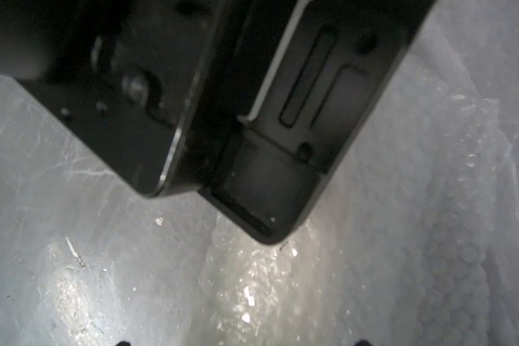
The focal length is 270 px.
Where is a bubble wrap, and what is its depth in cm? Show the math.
Location: (376, 273)
Edge pixels: (211, 247), (480, 265)
Apparent span = √((480 - 211)² + (265 - 247)²) = 270 px
Actual span ≈ 18.8 cm
Distance from the camera = focal length × actual span / apparent span = 270 × 18.8 / 270 = 18.8 cm
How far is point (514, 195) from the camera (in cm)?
19.9
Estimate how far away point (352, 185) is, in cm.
18.7
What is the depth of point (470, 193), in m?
0.196
